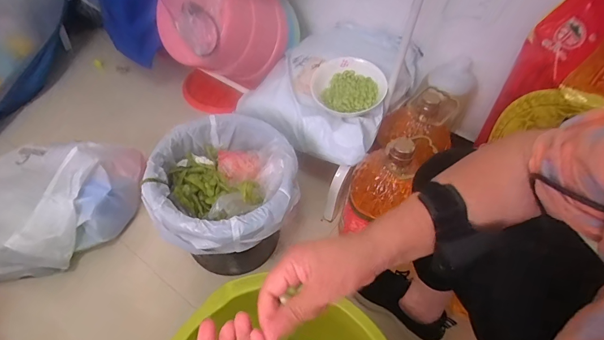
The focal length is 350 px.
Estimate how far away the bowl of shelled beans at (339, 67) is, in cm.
85.4
